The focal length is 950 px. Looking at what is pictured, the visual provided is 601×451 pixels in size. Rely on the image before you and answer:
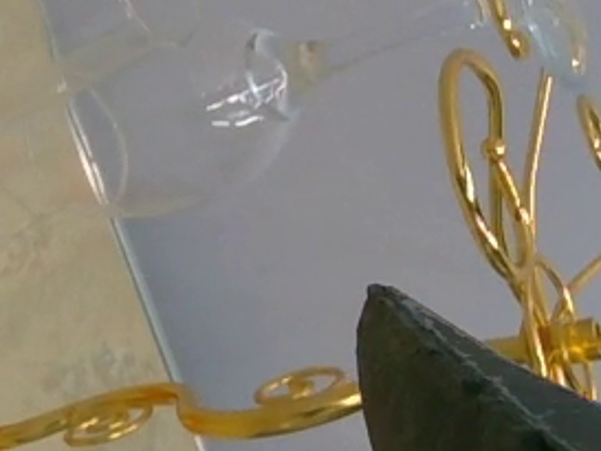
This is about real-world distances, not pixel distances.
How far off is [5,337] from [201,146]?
0.195m

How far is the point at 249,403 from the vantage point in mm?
729

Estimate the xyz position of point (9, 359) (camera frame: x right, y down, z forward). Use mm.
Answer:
(-168, 78, 535)

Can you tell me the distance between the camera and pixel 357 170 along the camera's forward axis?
2.102ft

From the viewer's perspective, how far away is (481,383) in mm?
105

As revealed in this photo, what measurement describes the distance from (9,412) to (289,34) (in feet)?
0.979

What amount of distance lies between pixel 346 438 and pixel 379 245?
15.2cm

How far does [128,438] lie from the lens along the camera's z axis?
24.40 inches

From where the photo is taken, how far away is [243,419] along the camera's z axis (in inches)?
12.77

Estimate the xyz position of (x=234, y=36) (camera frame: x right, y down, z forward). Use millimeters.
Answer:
(-46, -128, 633)

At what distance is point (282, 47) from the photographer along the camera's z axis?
24.79 inches

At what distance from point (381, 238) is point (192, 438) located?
0.648 ft

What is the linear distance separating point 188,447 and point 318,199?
0.198 meters

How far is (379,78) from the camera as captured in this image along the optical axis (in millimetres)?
617

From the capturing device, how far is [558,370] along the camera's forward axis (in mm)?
303

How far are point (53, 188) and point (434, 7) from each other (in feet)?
0.868

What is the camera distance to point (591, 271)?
23.02 inches

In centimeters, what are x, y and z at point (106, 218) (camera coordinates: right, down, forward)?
(-13.6, -0.5, 64.9)
